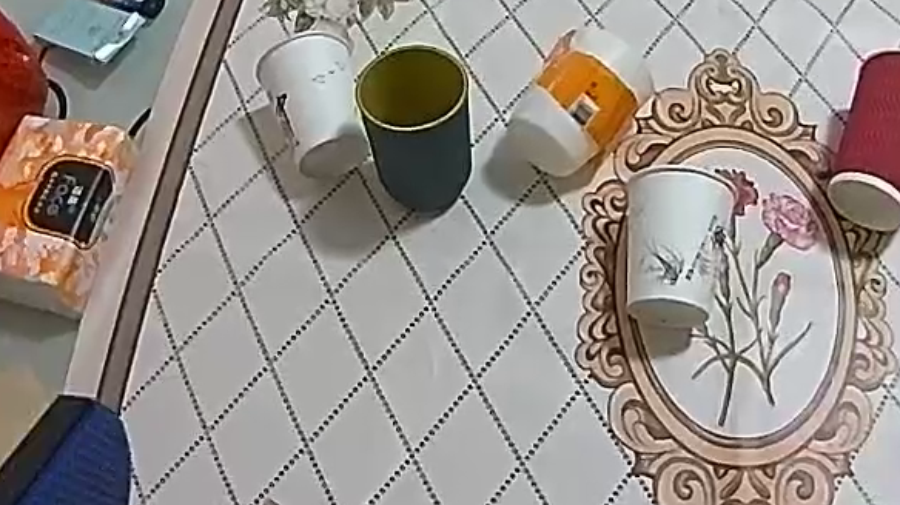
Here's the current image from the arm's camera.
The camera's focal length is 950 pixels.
[request] Which side of the image would the white cup at 307,102 move toward on its way to the orange cup at 581,107, the left or the right?
[reply] Right
[request] Robot gripper fingers open to 1.3 in: is the green cup at 413,127 too wide to fit between them? Return a boolean.
[reply] True
[request] Horizontally in the photo, is the path from the orange cup at 581,107 to the green cup at 413,127 to the right or to the left?
[reply] Left
